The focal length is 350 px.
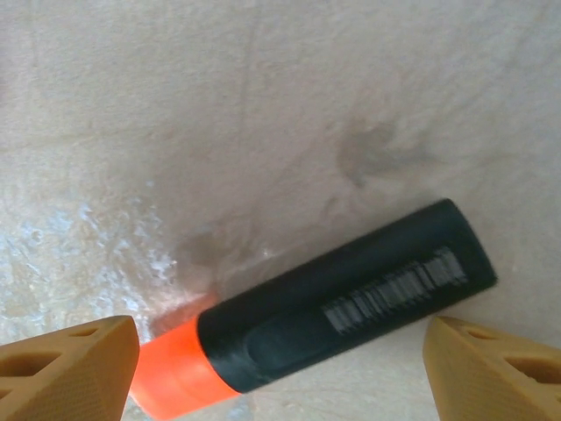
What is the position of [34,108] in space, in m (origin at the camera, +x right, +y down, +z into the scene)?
(-0.070, -0.029, 0.098)

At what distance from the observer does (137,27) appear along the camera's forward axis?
8.4cm

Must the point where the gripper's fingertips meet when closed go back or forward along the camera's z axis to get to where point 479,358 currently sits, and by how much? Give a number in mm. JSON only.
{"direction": "back", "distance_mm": 24}

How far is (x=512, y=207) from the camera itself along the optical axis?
0.266ft

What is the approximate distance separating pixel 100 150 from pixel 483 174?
101mm

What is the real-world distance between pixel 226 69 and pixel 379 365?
9.4 centimetres

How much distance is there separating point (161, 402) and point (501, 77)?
0.122 m

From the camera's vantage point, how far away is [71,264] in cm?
11.5

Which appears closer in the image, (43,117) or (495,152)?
(495,152)

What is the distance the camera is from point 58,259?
0.115 m

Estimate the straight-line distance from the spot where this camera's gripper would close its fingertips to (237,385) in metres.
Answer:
0.019

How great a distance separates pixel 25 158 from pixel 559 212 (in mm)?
145

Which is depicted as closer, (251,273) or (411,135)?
(411,135)

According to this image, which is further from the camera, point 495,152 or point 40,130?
point 40,130

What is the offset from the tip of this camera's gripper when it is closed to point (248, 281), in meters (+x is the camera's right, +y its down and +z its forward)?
(-0.010, -0.012, 0.009)

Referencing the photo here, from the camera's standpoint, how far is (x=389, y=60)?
7.6 centimetres

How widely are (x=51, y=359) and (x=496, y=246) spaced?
10.6 cm

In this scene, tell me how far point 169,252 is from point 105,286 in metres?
0.030

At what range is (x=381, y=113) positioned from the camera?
0.262 feet

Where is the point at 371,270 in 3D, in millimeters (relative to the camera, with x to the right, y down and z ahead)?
(22, 15, 82)

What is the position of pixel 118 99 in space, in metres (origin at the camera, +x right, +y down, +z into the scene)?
(-0.043, -0.029, 0.092)

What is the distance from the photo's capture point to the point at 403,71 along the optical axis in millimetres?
76

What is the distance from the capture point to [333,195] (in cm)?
8.9

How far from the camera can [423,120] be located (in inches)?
3.09

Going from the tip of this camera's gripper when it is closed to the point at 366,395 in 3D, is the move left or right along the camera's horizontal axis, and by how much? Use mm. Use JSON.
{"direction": "right", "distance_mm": 27}
